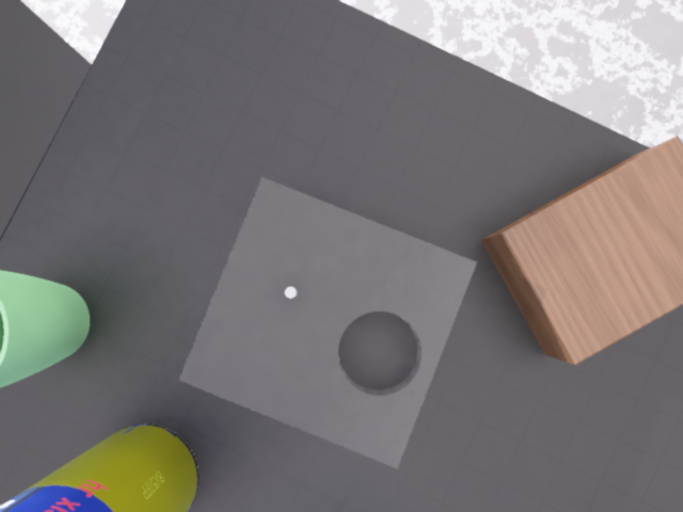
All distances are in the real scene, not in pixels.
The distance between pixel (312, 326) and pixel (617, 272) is 0.137 m.
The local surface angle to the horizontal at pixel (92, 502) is 90 degrees.
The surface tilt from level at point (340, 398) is 0 degrees.
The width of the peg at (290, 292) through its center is 0.004 m.
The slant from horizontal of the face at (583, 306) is 0 degrees.
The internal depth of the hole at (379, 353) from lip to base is 0.013 m.
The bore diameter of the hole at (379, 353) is 0.034 m.
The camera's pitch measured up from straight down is 3 degrees.
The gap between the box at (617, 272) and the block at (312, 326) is 0.019 m.
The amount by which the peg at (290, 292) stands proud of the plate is 0.010 m.
